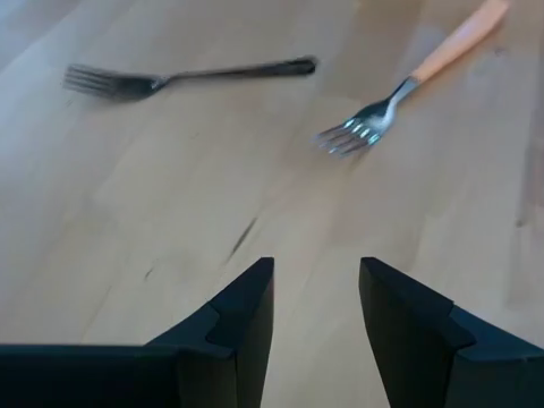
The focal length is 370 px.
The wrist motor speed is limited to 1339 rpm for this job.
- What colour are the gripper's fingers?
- Black
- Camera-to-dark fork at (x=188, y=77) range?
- about 26.9 cm
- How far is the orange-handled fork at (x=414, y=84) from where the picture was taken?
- about 24.7 cm
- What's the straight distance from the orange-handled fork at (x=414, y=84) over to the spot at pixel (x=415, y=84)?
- about 0.1 cm
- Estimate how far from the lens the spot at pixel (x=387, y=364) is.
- about 8.4 cm
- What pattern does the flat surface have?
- Pale wood grain
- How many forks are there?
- There are two forks.
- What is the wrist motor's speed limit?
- 1339 rpm
